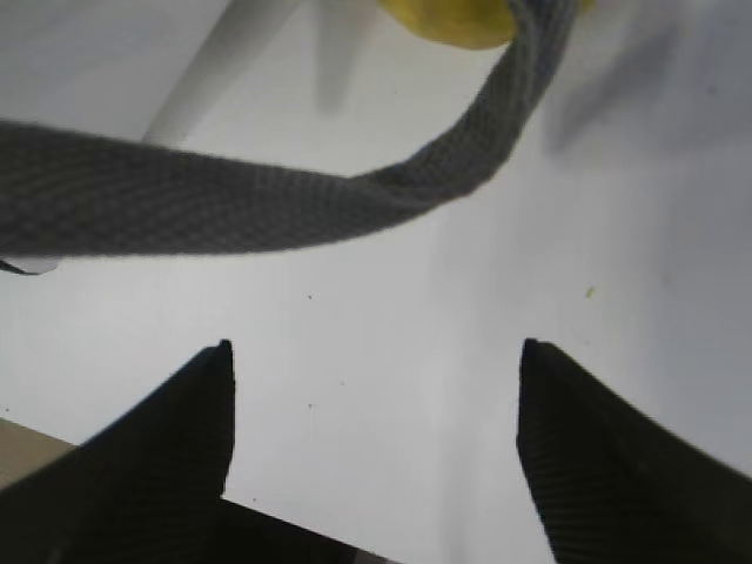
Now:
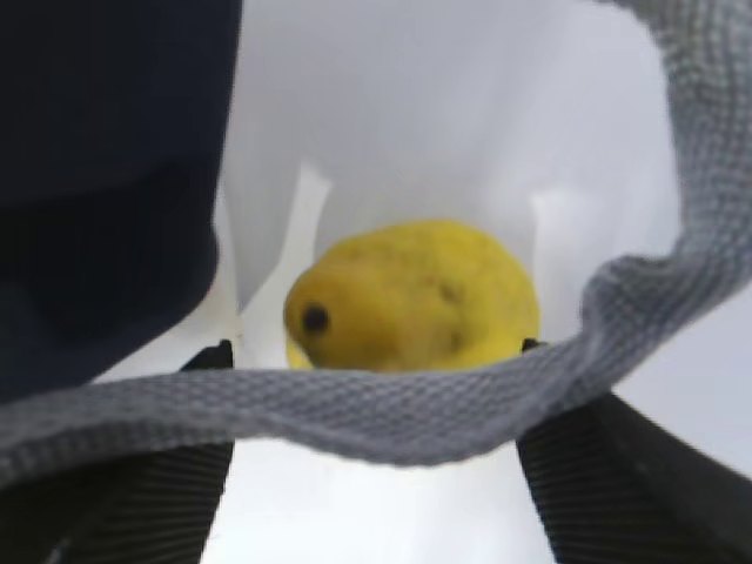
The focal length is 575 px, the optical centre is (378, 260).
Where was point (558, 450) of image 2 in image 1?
on the gripper
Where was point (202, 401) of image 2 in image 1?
on the gripper
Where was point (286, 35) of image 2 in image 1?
out of view
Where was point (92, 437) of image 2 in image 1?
on the gripper
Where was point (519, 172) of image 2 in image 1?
out of view
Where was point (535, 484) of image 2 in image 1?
on the gripper
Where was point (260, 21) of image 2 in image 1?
out of view
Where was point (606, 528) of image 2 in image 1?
on the gripper
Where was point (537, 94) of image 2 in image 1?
out of view
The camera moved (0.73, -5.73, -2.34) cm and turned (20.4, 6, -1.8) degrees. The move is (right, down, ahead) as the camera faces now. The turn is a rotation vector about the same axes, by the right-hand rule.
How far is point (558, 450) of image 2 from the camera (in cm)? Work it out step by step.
In image 1: it moves with the camera, so can't triangulate
Estimated depth ≈ 9.8 cm
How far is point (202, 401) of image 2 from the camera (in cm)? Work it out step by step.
In image 1: it moves with the camera, so can't triangulate
Estimated depth ≈ 9.9 cm
